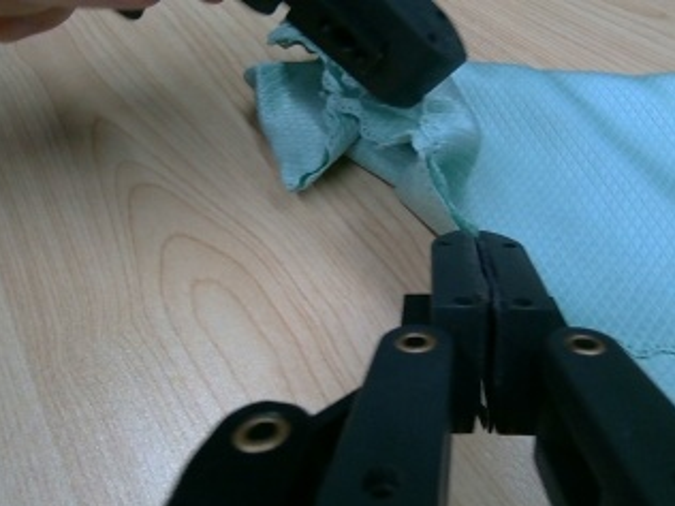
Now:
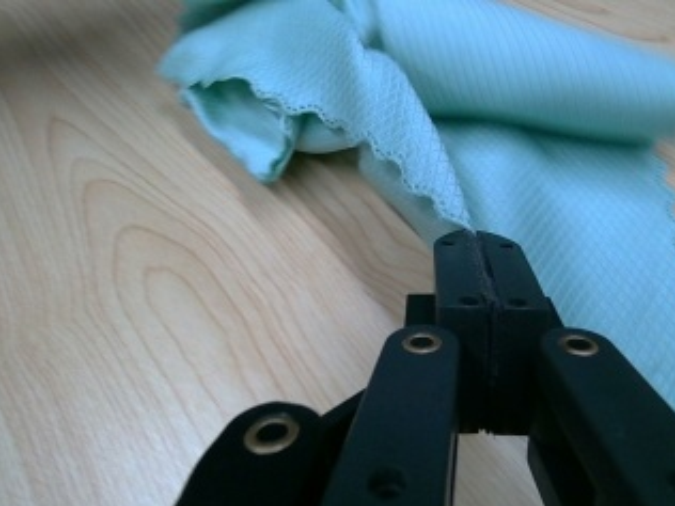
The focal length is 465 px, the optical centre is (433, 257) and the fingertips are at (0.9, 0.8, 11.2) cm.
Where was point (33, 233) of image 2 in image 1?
[78, 239]
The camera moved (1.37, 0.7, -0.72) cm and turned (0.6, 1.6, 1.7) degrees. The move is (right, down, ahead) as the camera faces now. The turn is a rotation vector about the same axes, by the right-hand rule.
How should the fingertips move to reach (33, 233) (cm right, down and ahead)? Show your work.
Match in image 1: (78, 239)
Lens distortion: small
With the camera's turn undone = (78, 239) rotated by (-0.6, -1.6, -1.7) degrees = (57, 254)
Disparity in x = 57 − 33 = 24 px
Pixels from centre = 57 − 433 = -376 px
Depth = (focal length × move right − pixels from centre × move ahead) ÷ disparity = (465 × 1.37 − (-376) × (-0.72)) ÷ 24 = (637.05 − 270.72) ÷ 24 = 366.33 ÷ 24 = 15.3 cm
Right of the camera = (x − centre x) × depth ÷ focal length = (33 − 433) × 15.3 ÷ 465 = -13.2 cm
Down from the camera = (y − centre y) × depth ÷ focal length = (233 − 257) × 15.3 ÷ 465 = -0.8 cm
Offset = (right, down, depth) − fingertips = (-13.2, -0.8, 15.3) − (0.9, 0.8, 11.2) = (-14.1, -1.6, 4.1) cm
If I closed now, would that point be between the fingertips? no
